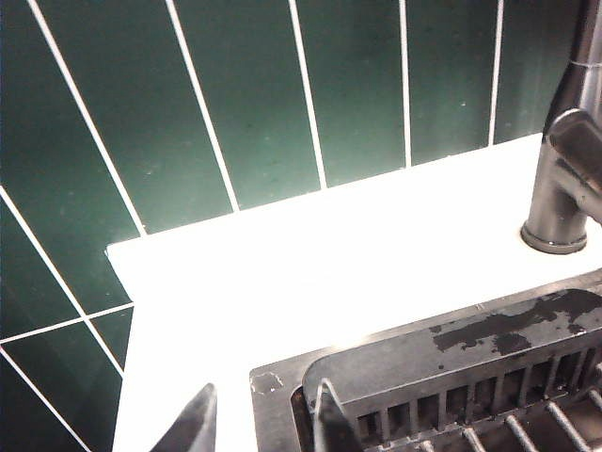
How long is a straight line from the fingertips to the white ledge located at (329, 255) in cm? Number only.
29.6
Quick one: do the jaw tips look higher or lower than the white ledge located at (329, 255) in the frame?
lower
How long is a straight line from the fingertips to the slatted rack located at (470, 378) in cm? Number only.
21.6
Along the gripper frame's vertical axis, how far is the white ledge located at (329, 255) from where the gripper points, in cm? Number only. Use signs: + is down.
13.2
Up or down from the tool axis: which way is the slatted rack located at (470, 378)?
down
